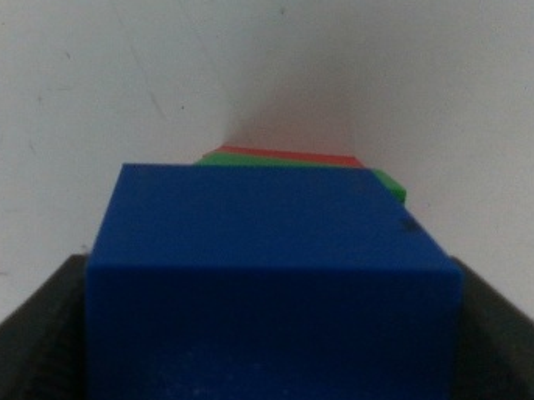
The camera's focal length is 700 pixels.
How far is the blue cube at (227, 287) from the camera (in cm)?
10.6
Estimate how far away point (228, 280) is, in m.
0.11
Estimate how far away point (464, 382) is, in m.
0.10
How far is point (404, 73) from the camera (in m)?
0.25
